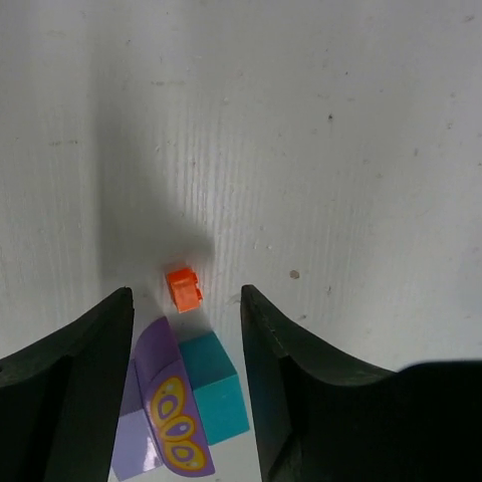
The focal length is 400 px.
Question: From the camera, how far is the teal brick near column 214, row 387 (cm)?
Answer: 15.2

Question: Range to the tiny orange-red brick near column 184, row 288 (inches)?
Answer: 6.4

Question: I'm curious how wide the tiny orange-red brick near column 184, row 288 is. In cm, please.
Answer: 1.2

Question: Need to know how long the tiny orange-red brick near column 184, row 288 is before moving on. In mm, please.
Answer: 17

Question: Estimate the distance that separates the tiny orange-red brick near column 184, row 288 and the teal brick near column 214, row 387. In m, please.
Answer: 0.040

